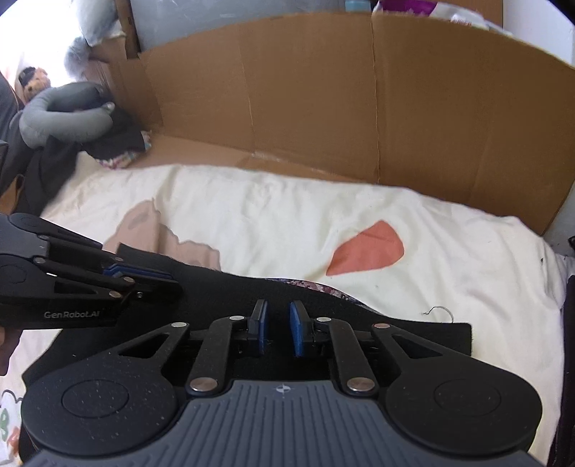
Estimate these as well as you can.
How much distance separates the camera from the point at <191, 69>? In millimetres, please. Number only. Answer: 389
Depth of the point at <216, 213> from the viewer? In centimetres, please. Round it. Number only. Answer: 29
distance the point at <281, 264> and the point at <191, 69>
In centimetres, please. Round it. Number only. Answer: 40
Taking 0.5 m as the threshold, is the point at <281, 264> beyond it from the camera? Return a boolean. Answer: false
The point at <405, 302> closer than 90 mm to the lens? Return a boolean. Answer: false
